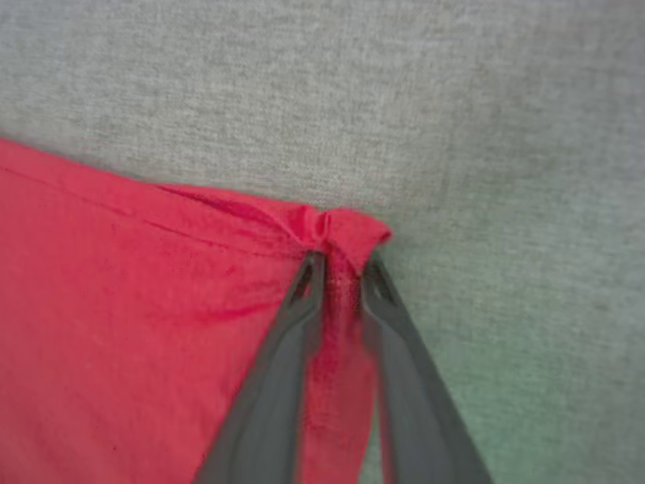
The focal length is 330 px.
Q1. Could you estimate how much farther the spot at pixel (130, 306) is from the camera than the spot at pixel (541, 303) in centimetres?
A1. In this image, the spot at pixel (130, 306) is behind the spot at pixel (541, 303) by roughly 2.3 cm.

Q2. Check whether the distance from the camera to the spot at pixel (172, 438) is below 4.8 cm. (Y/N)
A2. N

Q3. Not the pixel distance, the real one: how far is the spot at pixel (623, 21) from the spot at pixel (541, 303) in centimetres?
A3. The spot at pixel (623, 21) and the spot at pixel (541, 303) are 7.4 cm apart.

